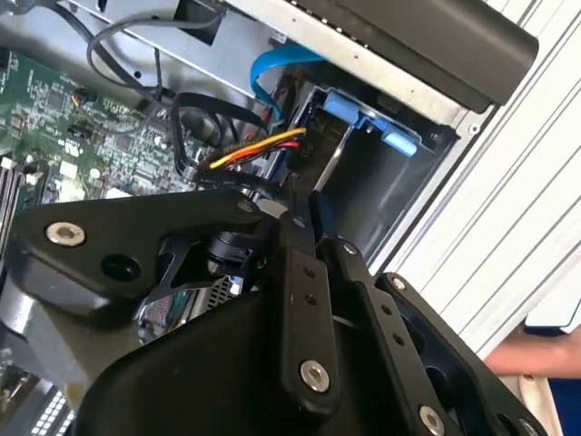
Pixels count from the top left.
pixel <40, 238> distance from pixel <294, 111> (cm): 14
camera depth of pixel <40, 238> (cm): 7
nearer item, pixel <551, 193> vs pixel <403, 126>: pixel <403, 126>
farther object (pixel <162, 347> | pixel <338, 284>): pixel <338, 284>
